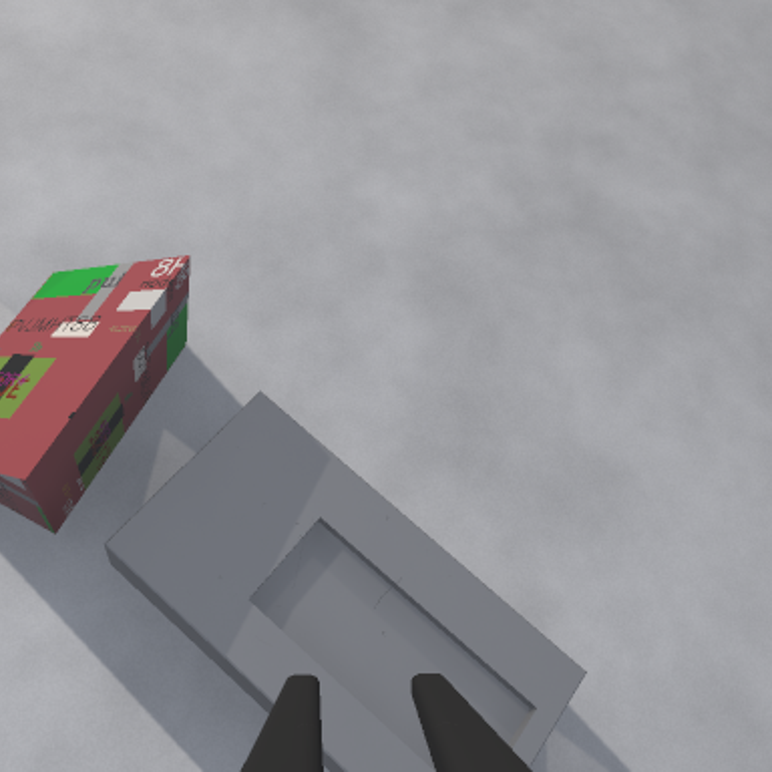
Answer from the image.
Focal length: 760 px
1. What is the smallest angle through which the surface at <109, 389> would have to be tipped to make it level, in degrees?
90°.
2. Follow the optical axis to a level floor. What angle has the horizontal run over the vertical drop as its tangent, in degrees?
29°.
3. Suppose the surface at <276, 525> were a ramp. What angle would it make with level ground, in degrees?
0°.
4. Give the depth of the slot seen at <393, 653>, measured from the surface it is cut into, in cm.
0.5 centimetres.
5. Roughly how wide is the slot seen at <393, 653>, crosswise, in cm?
3.1 centimetres.
